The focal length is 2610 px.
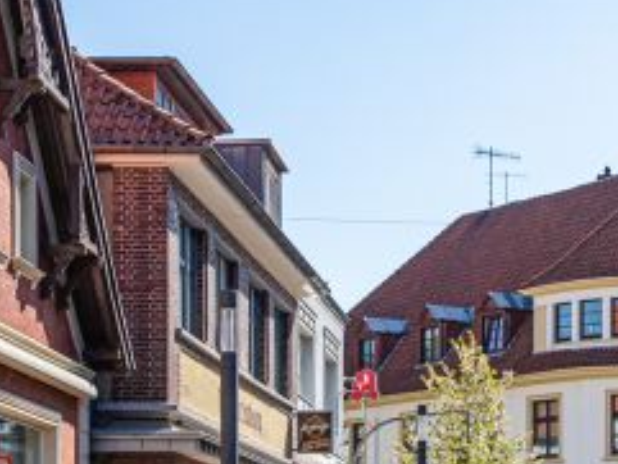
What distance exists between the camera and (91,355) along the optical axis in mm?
28534

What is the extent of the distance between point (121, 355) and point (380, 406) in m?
50.9

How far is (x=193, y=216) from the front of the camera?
3274cm

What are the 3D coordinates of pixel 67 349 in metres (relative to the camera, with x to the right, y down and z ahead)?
(-2.54, 1.24, 27.51)

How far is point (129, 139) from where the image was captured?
30.6 meters

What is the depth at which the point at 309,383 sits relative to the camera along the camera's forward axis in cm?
4699

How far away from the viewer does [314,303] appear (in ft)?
155

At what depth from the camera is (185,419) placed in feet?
101

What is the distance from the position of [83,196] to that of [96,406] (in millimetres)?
4045

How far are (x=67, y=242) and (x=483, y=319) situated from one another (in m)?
51.9

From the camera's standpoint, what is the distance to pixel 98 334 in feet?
93.1

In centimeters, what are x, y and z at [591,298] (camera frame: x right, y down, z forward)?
(771, 182, 7150)

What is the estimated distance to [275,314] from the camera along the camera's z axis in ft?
136

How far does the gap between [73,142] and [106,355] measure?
3.42 meters

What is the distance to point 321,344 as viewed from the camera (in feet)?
159

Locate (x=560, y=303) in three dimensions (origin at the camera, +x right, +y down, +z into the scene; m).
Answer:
(6.94, 1.98, 72.30)
